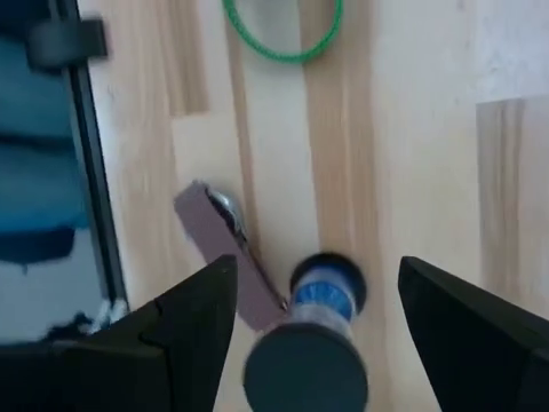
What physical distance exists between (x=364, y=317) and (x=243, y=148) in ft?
0.42

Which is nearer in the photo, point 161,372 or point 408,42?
point 161,372

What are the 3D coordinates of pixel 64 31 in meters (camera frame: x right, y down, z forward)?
(-0.133, -0.110, 0.239)

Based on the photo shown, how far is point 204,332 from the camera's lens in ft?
0.25

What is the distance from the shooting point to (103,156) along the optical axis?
0.832ft

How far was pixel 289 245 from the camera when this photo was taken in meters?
0.23

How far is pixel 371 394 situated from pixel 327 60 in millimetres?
204

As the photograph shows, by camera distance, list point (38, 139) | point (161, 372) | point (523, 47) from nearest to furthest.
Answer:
1. point (161, 372)
2. point (523, 47)
3. point (38, 139)

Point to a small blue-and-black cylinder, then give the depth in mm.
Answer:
[324,290], 187 mm

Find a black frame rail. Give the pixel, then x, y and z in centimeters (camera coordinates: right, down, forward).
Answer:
(90, 172), at (-12.6, -2.3, 25.9)

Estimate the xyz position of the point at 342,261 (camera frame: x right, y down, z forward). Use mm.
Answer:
(41, 33, 222)

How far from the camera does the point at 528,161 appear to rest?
191 millimetres

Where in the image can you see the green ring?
[284,36]

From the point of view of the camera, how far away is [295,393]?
132mm

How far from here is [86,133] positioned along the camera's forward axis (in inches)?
10.01

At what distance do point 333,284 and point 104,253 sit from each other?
0.17 meters

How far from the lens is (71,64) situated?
24.5cm

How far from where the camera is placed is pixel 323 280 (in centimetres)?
19.6

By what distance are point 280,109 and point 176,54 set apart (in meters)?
0.07

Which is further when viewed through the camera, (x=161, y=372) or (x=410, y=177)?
(x=410, y=177)
